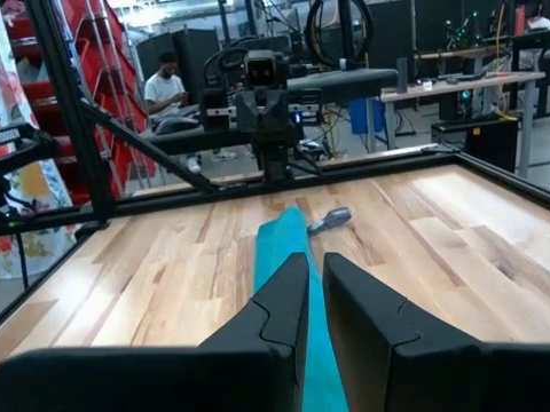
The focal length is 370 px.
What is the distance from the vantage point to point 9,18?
204.9 centimetres

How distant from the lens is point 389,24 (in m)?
2.827

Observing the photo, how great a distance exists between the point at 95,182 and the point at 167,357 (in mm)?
773

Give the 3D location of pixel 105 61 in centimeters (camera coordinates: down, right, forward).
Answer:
(-93.9, -109.3, 244.0)

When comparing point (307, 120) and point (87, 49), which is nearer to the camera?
point (307, 120)

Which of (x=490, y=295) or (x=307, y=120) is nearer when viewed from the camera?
(x=490, y=295)

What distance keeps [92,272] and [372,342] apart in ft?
1.873

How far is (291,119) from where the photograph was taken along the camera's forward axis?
59.6 cm

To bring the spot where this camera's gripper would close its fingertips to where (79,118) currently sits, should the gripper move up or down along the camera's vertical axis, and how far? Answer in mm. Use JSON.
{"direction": "up", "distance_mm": 177}

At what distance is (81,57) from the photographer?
2.265m

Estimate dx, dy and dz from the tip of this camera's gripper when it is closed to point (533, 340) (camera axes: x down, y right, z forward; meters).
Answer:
(0.091, 0.198, 0.188)

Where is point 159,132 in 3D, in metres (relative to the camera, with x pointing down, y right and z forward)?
(-0.204, -0.317, 1.041)

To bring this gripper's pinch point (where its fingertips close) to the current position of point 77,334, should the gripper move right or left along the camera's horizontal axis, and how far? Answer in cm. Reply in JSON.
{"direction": "left", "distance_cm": 23.1}

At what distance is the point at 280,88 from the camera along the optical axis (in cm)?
59.0

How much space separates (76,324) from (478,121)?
8.510ft

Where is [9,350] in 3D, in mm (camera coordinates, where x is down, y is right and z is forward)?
(156, -285, 405)

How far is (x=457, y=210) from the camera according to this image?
55.3 cm

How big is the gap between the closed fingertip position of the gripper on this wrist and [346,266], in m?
0.016

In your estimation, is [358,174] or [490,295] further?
[358,174]

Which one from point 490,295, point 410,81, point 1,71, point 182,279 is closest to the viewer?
point 490,295

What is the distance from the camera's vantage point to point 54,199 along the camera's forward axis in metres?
2.238

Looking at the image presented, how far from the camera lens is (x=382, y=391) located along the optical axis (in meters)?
0.063

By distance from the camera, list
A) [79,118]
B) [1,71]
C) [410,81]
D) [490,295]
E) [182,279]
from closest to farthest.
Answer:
[490,295], [182,279], [79,118], [1,71], [410,81]

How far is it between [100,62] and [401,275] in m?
2.567

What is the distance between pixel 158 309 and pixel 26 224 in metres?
0.502

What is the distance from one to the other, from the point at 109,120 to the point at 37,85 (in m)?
1.695

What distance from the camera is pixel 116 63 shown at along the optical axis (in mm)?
2504
